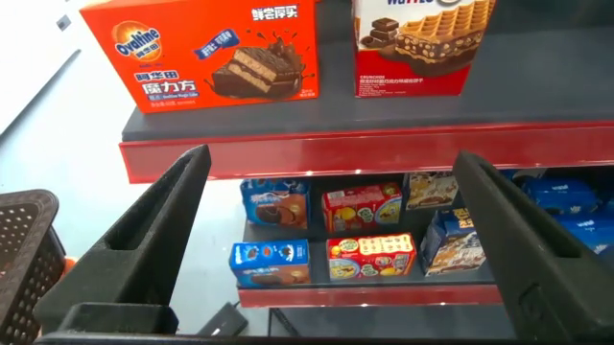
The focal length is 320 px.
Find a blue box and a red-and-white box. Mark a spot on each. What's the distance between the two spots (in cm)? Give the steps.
Blue box: at (270, 264), depth ≈ 50.2 cm
Red-and-white box: at (418, 34), depth ≈ 23.6 cm
Offset across the image ≈ 28.6 cm
Depth offset = 50.2 - 23.6 = 26.6 cm
Total distance = √(offset across the image² + depth offset²) = √(28.6² + 26.6²) = 39.1 cm
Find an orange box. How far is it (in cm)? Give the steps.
Pixel: (371, 255)
Edges: (329, 260), (416, 253)
Size in pixels = √((416 - 329)² + (260 - 253)²) = 87 px
Actual size ≈ 14.0 cm
Distance from the camera = focal length × actual size / size in pixels = 320 × 14.0 / 87 = 51.5 cm
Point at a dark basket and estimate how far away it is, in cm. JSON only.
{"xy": [31, 247], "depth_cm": 27.2}
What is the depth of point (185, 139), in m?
0.270
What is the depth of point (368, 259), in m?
0.507
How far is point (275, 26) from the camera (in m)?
0.232
